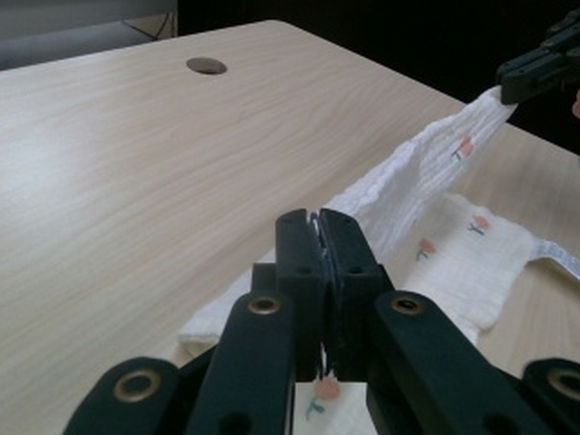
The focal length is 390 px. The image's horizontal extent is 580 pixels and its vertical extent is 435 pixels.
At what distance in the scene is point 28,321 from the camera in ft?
0.670

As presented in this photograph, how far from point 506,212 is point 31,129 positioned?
0.432m

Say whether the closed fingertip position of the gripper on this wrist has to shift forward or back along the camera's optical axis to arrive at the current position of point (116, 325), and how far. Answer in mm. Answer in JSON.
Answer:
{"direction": "forward", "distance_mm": 100}

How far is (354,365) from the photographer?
0.077m

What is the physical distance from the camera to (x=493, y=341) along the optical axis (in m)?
0.263

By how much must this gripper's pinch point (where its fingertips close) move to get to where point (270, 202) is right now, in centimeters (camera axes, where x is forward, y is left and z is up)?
(20.4, 2.1, 2.0)

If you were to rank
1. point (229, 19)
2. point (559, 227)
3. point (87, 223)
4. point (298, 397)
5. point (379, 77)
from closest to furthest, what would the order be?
point (298, 397) → point (87, 223) → point (559, 227) → point (379, 77) → point (229, 19)

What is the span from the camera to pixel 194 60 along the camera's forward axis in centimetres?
48.1

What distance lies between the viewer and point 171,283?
0.241 meters

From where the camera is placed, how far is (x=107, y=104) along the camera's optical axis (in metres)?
0.370

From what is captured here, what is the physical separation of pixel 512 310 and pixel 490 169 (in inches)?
7.87

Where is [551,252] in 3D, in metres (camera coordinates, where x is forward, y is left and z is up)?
(0.333, -0.217, -0.029)

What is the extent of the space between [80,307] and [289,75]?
0.391 m

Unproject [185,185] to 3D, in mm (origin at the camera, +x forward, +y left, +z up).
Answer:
(310, 83, 25)

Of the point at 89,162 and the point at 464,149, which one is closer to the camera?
the point at 464,149

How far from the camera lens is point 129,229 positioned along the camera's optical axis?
26.5 cm

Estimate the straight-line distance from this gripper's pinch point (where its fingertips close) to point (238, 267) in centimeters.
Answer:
15.5

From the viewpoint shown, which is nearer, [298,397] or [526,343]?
[298,397]

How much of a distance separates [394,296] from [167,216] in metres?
0.234

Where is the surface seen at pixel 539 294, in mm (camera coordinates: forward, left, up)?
(306, -190, -59)

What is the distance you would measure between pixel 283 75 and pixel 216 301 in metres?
0.355

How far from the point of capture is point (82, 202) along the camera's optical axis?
274 millimetres

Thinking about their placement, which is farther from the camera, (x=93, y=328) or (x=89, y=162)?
(x=89, y=162)

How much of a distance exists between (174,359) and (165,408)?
0.169 meters

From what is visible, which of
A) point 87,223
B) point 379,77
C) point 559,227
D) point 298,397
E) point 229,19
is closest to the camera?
point 298,397

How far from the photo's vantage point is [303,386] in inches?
8.30

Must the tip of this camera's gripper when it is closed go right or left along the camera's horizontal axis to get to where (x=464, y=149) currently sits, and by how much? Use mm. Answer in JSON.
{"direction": "right", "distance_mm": 110}
